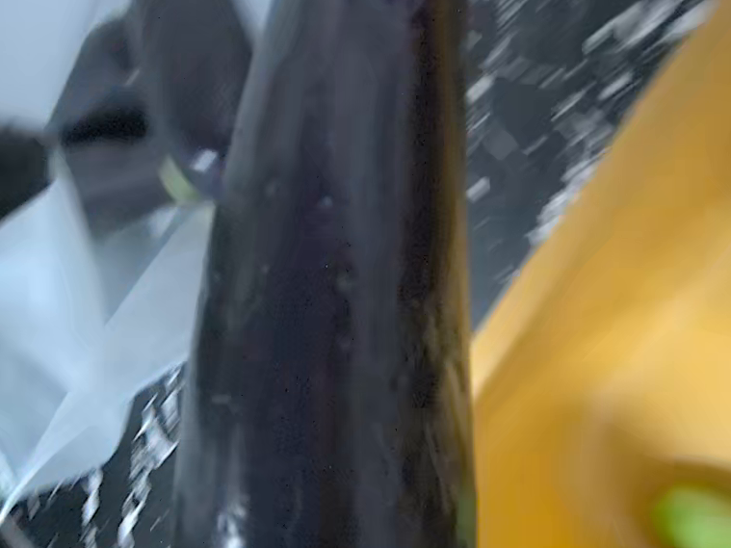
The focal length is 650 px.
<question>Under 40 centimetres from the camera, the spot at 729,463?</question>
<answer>yes</answer>
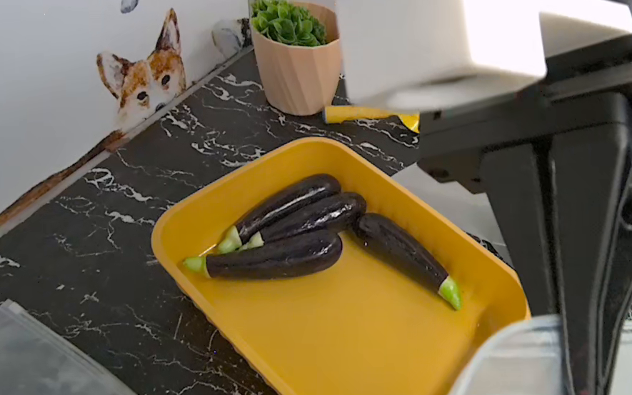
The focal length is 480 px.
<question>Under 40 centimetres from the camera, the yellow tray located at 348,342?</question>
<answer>no</answer>
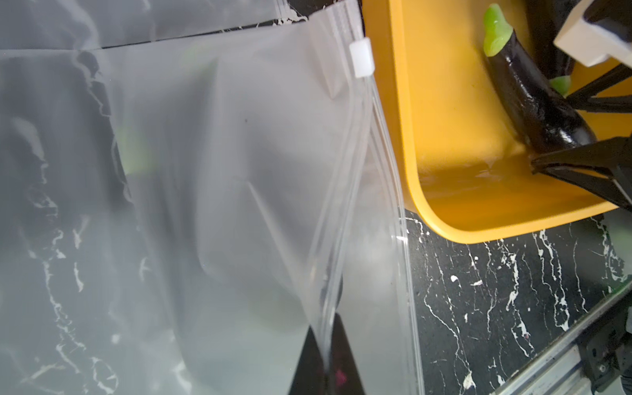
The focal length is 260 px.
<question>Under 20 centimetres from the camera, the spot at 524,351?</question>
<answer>no</answer>
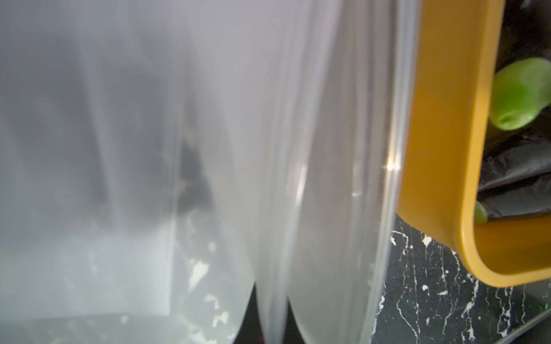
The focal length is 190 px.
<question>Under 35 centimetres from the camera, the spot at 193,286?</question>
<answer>yes</answer>
